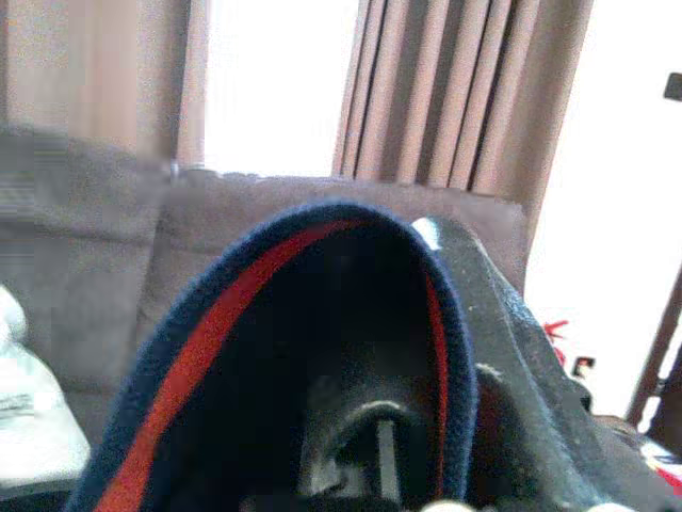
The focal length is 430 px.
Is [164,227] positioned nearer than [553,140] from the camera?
Yes

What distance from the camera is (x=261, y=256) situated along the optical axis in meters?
0.066

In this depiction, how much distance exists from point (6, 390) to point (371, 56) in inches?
37.99

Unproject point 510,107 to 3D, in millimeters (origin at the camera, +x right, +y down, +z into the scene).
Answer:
(435, -367, 1113)

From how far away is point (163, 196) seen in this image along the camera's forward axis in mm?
884

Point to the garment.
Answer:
(278,352)

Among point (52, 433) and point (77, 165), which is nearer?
point (52, 433)

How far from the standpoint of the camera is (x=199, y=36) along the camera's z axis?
1.035 metres

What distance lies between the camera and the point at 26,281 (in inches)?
31.99

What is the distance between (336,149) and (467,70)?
377 mm

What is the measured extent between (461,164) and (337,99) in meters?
0.368

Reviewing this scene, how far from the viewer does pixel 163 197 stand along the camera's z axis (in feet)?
2.900

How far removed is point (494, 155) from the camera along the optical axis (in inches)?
44.98

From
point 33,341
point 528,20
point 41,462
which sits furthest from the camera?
point 528,20

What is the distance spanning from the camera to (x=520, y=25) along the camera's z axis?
1.058 m

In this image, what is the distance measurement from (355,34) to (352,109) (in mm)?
177

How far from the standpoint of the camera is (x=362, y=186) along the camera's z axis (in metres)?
0.936

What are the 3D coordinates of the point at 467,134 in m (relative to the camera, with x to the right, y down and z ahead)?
(0.323, -0.296, 1.117)
